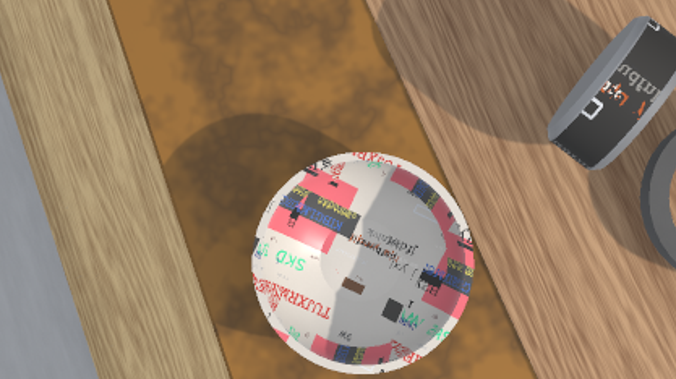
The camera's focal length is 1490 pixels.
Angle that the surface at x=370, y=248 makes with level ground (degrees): 0 deg
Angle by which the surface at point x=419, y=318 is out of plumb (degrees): 43 deg
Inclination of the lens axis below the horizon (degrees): 89 deg
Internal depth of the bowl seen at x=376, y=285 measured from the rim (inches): 1.6 inches
